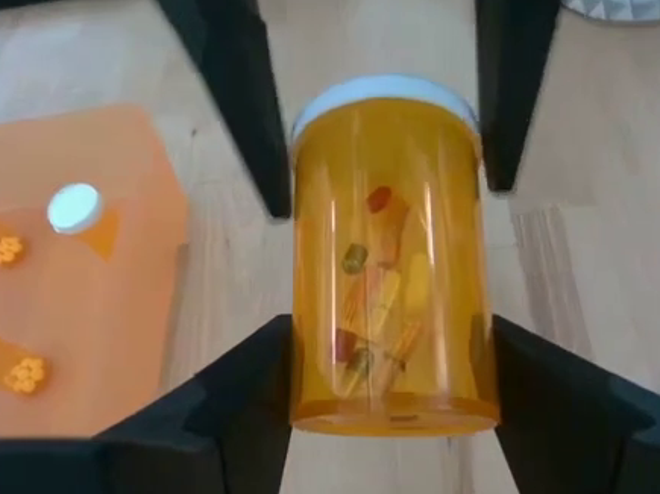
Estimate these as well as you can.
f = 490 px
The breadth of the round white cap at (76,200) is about 2.8 cm.
